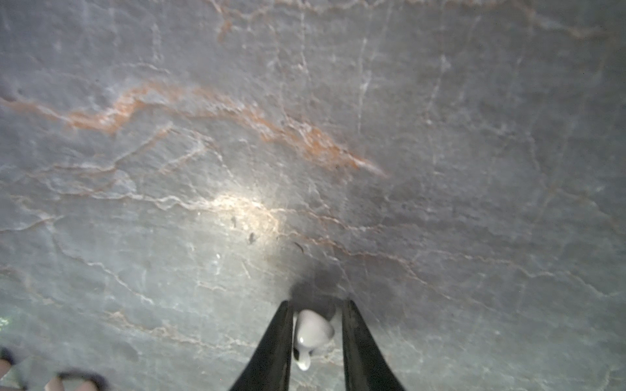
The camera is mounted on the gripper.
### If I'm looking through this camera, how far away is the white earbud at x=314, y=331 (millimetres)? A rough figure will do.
88 millimeters

